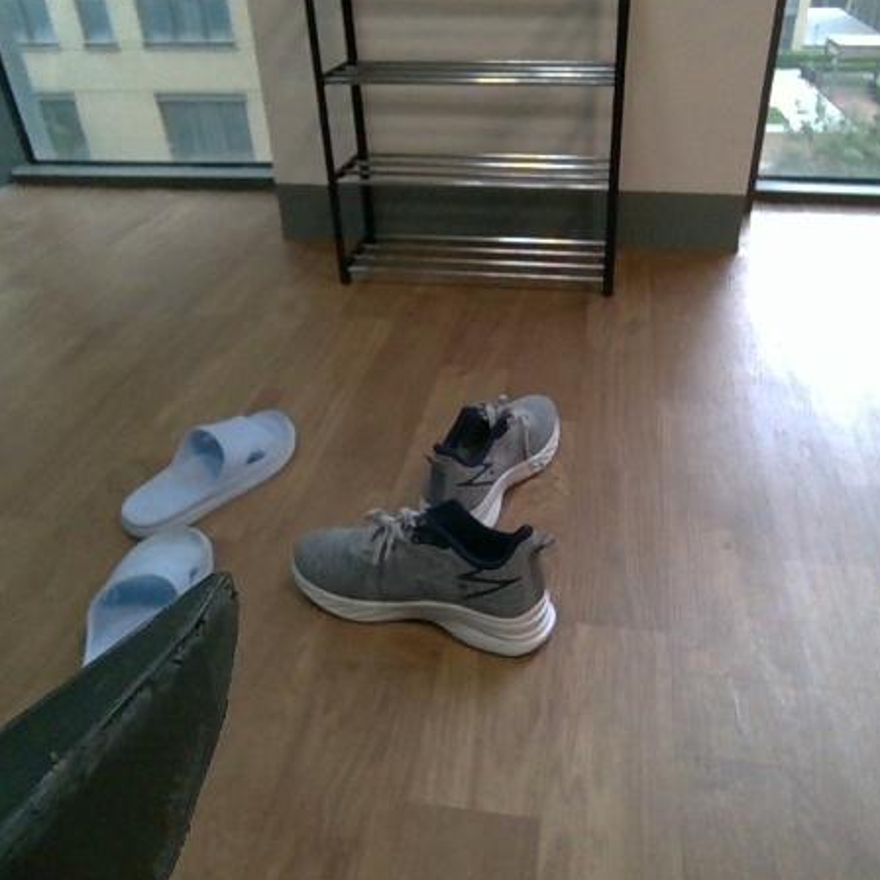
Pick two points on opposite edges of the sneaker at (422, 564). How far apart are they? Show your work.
Physical size ~ 24.8 cm
Endpoints: (305, 537), (546, 594)
Apparent size = sqrt((546 - 305)**2 + (594 - 537)**2) = 248 px
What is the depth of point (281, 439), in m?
0.968
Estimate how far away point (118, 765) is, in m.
0.072
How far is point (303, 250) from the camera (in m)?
1.578
